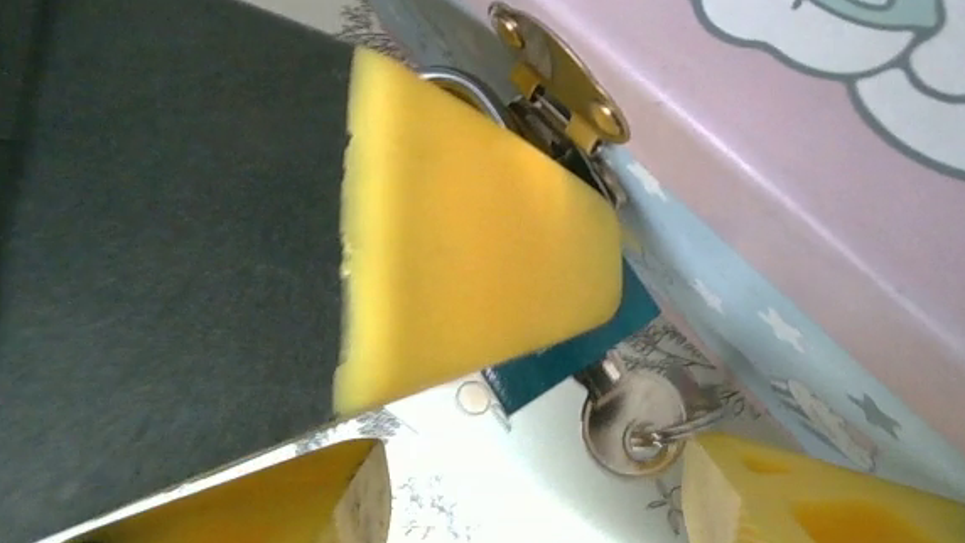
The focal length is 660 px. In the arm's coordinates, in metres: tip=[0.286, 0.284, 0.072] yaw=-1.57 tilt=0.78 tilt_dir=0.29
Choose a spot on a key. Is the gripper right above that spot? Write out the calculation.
Key: at (626, 424)
Going straight down, the gripper lands at: (603, 448)
Error right in the image ~ 0.005 m
Error up in the image ~ 0.005 m
Image right, in the arm's axes = (cos(yaw), sin(yaw)) = (cos(-1.57), sin(-1.57)) = (0.001, -1.000)
Image up, in the arm's axes = (-sin(yaw), cos(yaw)) = (1.000, 0.001)
Move = error right * image right + error up * image up = 0.005 * (0.001, -1.000) + 0.005 * (1.000, 0.001) = (0.005, -0.005) m
Goal = tip + move = (0.286, 0.284) + (0.005, -0.005) = (0.291, 0.279) m
Length of the move = sqrt(0.005**2 + (-0.005)**2) = 0.007 m
Lined up (within 0.02 m)? 0.007 < 0.02, so yes
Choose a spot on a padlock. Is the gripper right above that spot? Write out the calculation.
Padlock: at (545, 376)
Going straight down, the gripper lands at: (603, 448)
Error right in the image ~ 0.004 m
Error up in the image ~ 0.012 m
Image right, in the arm's axes = (cos(yaw), sin(yaw)) = (cos(-1.57), sin(-1.57)) = (0.001, -1.000)
Image up, in the arm's axes = (-sin(yaw), cos(yaw)) = (1.000, 0.001)
Move = error right * image right + error up * image up = 0.004 * (0.001, -1.000) + 0.012 * (1.000, 0.001) = (0.012, -0.004) m
Goal = tip + move = (0.286, 0.284) + (0.012, -0.004) = (0.298, 0.280) m
Length of the move = sqrt(0.012**2 + (-0.004)**2) = 0.013 m
Lined up (within 0.02 m)? 0.013 < 0.02, so yes
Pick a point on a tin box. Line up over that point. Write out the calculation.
Tin box: at (862, 149)
Going straight down, the gripper lands at: (603, 448)
Error right in the image ~ 0.040 m
Error up in the image ~ 0.030 m
Image right, in the arm's axes = (cos(yaw), sin(yaw)) = (cos(-1.57), sin(-1.57)) = (0.001, -1.000)
Image up, in the arm's axes = (-sin(yaw), cos(yaw)) = (1.000, 0.001)
Move = error right * image right + error up * image up = 0.040 * (0.001, -1.000) + 0.030 * (1.000, 0.001) = (0.030, -0.040) m
Goal = tip + move = (0.286, 0.284) + (0.030, -0.040) = (0.316, 0.244) m
Length of the move = sqrt(0.030**2 + (-0.040)**2) = 0.050 m
Lined up to begin with (within 0.02 m)? 0.050 >= 0.02, so no
